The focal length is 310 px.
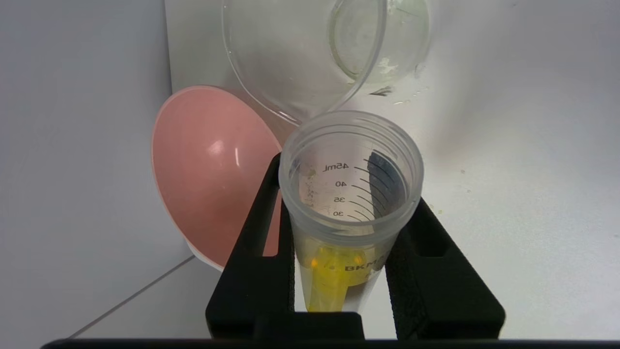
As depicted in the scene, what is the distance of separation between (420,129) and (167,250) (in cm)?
32.5

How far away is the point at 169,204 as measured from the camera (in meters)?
0.276

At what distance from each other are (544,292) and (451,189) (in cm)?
9.3

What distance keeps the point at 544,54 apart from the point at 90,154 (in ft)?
1.141

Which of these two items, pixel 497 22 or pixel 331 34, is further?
pixel 331 34

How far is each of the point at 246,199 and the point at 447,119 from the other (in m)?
0.189

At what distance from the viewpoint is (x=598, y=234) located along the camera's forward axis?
0.188 metres

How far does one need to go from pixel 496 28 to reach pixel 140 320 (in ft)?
1.442

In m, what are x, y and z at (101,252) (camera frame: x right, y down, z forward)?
(-0.202, 0.079, 0.306)

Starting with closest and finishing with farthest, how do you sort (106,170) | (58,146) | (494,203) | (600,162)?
(600,162)
(494,203)
(58,146)
(106,170)

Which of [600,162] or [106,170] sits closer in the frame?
[600,162]

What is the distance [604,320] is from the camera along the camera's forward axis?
20.1cm

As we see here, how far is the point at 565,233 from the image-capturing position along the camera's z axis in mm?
196

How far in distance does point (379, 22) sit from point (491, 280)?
0.659 feet

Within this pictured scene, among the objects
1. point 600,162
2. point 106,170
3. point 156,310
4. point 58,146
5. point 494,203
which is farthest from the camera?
point 156,310

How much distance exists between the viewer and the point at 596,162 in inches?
7.03

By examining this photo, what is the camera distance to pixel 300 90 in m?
0.257

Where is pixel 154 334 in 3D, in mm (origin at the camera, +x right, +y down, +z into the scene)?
(-189, 201, 385)

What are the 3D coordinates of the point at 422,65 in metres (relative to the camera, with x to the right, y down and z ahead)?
(0.077, -0.071, 0.207)

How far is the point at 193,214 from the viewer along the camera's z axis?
0.933 ft

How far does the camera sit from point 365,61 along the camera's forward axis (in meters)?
0.220

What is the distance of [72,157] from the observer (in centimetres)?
26.4
